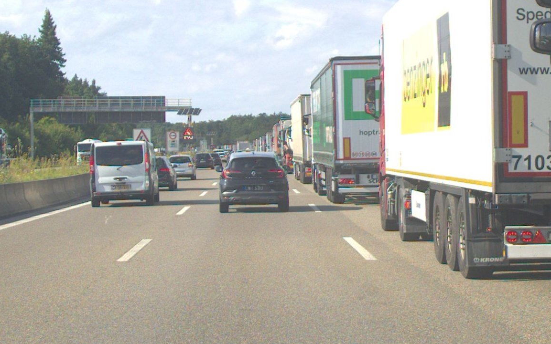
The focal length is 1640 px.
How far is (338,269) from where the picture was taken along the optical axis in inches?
831

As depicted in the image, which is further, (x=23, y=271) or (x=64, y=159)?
(x=64, y=159)

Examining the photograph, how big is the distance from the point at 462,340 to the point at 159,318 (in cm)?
308

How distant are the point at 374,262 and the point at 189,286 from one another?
4362 mm

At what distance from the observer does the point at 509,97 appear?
16489 millimetres

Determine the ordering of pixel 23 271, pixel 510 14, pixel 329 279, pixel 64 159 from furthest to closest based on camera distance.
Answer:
pixel 64 159 > pixel 23 271 > pixel 329 279 > pixel 510 14

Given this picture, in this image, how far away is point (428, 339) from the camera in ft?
43.5

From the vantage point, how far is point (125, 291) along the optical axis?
17.9 meters

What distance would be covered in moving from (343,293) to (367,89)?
26.8m

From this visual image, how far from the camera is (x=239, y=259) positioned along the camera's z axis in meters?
23.2

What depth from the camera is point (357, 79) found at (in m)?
44.1

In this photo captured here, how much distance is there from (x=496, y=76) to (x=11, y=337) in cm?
622

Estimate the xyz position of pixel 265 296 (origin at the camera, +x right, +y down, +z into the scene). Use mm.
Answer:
(-108, 1308, 17308)

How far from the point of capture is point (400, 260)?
2289 centimetres

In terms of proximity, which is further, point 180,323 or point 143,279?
point 143,279

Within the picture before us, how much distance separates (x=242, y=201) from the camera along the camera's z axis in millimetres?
41416

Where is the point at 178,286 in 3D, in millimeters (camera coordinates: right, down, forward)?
(-1118, 1301, 18742)

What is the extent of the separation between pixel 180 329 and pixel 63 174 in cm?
4203

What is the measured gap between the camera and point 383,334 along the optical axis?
13.7 m

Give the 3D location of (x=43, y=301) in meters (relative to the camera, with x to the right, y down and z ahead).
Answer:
(-2.38, 1.33, 16.77)

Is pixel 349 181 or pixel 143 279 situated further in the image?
pixel 349 181

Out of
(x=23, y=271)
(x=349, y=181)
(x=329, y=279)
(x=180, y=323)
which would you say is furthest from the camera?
(x=349, y=181)

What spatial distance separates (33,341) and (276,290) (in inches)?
203
